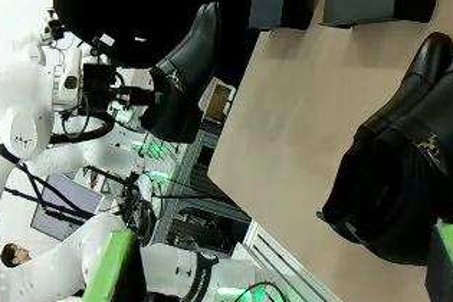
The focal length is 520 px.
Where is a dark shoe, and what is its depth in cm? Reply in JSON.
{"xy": [183, 75], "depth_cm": 94.5}
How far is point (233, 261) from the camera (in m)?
1.195
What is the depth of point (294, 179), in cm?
88.3
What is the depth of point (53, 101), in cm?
88.3
